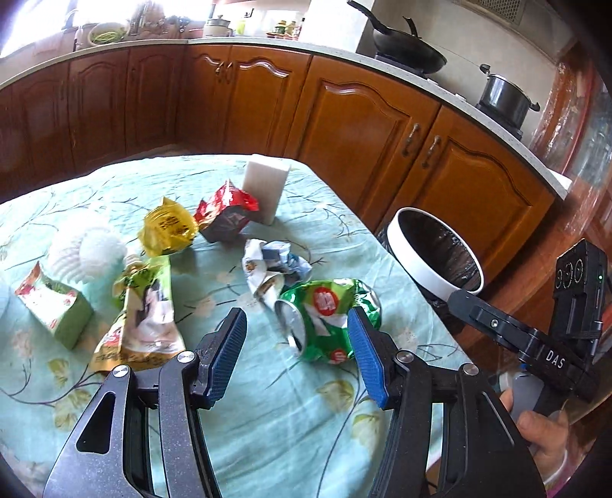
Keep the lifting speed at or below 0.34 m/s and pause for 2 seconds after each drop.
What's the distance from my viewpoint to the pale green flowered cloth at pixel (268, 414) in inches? around 5.7 inches
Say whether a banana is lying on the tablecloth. No, there is no banana on the tablecloth.
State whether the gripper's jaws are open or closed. The gripper's jaws are open.
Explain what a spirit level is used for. A spirit level is used to check whether a surface is perfectly horizontal or vertical.
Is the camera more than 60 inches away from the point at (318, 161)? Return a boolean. false
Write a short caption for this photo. Gripper above litter on a kitchen table
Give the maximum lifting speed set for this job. 0.34 m/s
